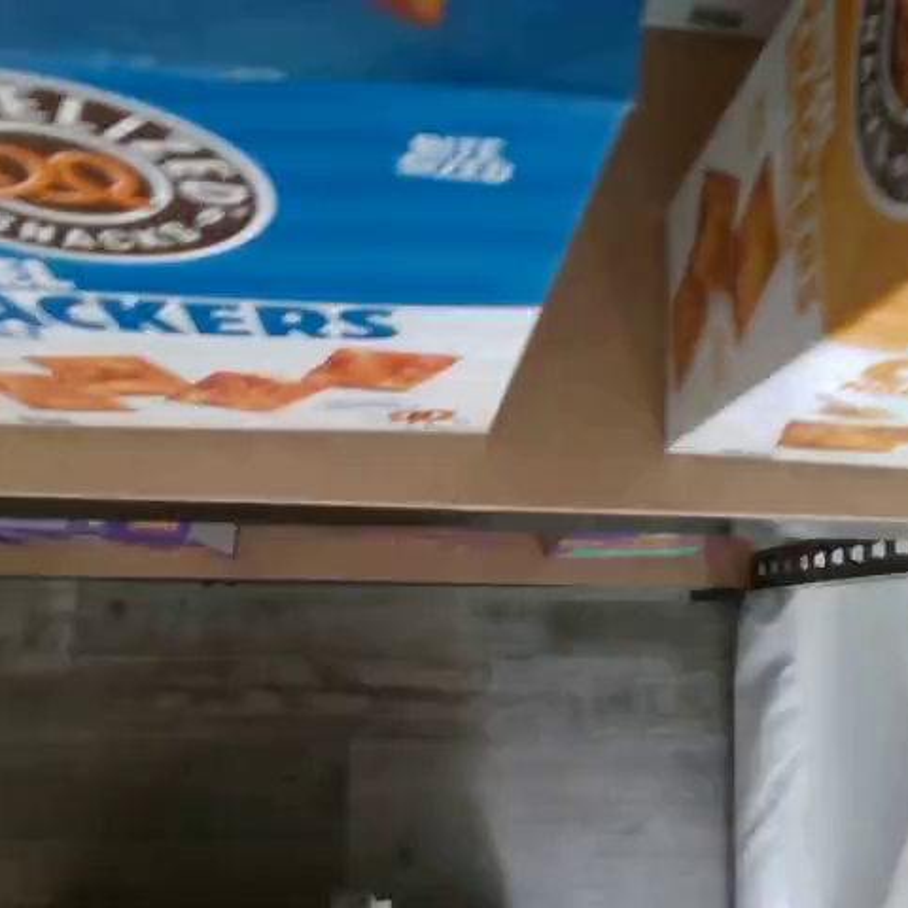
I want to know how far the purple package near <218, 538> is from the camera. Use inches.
34.5 inches
